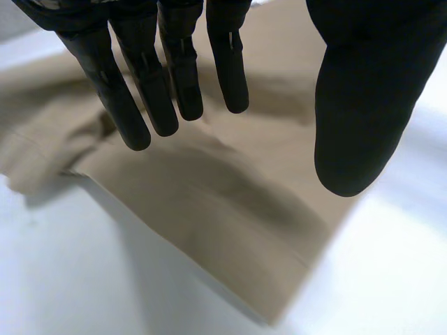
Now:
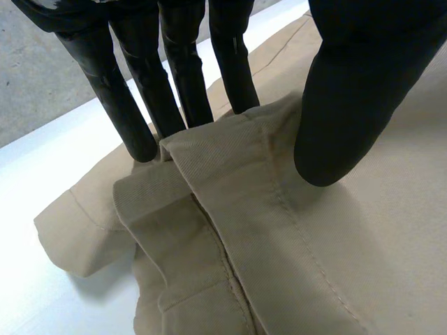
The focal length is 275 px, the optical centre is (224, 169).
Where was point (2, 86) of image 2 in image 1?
out of view
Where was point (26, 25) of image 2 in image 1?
out of view
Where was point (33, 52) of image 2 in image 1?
out of view
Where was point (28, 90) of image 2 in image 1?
out of view
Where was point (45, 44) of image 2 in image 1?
out of view
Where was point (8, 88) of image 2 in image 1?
out of view
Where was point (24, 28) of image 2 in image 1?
out of view
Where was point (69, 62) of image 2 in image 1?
out of view
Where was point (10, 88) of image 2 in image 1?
out of view
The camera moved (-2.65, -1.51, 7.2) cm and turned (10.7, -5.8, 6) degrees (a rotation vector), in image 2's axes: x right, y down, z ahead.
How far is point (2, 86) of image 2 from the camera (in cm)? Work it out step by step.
Same point in image 1: out of view, so can't triangulate
Estimated depth ≈ 54.1 cm
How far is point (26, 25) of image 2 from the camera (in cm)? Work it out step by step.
Same point in image 1: out of view, so can't triangulate
Estimated depth ≈ 53.3 cm
